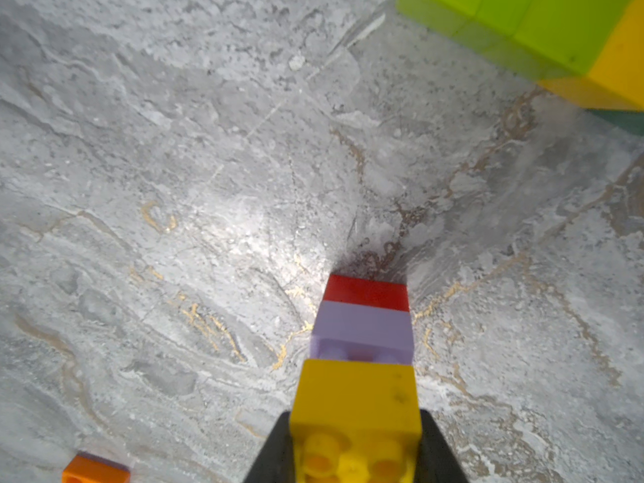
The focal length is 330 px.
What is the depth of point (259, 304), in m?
0.142
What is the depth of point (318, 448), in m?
0.077
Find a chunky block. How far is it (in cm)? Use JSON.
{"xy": [354, 417], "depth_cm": 8.0}
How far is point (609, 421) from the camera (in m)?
0.151
